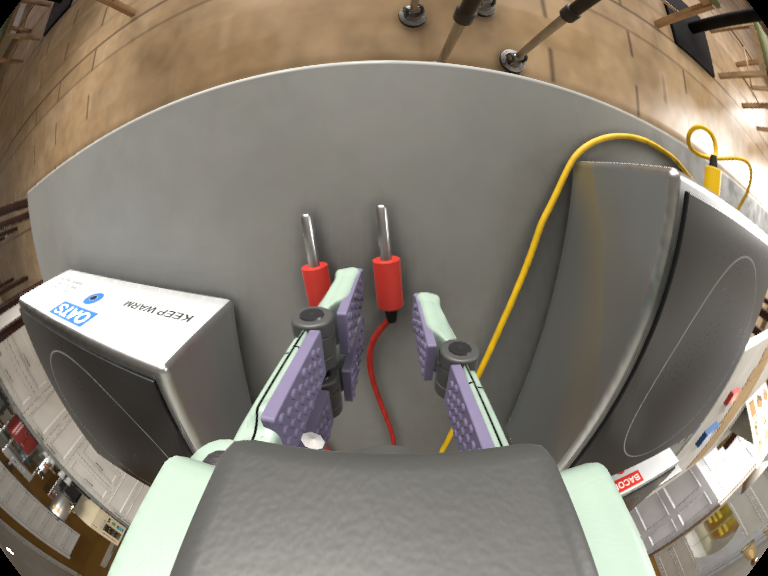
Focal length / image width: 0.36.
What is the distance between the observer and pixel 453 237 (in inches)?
5.99

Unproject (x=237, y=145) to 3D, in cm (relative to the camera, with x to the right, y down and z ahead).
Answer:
(-8.5, -8.3, 13.2)

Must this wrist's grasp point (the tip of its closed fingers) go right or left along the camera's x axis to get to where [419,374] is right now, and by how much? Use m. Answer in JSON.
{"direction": "right", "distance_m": 0.023}

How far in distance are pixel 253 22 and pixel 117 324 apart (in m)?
1.187

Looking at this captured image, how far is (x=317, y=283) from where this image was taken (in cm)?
14.9

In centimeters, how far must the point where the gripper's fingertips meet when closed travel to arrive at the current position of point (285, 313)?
7.8

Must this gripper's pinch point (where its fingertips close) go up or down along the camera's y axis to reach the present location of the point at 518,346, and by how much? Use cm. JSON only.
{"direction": "down", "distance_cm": 2.4}

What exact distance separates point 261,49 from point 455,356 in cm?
116.2

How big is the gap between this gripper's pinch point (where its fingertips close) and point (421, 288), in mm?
42

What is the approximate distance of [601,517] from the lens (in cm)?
2.3

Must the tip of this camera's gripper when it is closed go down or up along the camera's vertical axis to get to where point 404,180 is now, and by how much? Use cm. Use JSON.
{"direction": "up", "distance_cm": 7.5}

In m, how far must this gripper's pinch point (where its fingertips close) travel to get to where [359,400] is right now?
0.099

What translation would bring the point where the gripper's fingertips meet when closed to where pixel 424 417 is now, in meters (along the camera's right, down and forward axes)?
(0.031, 0.087, 0.076)

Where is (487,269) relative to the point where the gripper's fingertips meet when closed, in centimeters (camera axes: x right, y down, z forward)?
(6.0, -2.9, 2.7)

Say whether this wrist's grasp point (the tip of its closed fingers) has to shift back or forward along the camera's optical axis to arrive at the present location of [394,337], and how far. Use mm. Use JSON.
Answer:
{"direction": "forward", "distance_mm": 46}

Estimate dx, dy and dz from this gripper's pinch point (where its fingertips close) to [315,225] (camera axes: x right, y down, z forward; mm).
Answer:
(-40, -53, 19)

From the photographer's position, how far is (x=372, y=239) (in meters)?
0.154

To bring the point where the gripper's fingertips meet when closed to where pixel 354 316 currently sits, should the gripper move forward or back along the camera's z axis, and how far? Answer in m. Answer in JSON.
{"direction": "back", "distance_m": 0.019}

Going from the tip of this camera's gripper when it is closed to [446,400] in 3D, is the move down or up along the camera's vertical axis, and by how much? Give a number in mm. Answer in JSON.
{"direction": "down", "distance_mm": 22}

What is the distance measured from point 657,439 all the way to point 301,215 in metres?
0.311
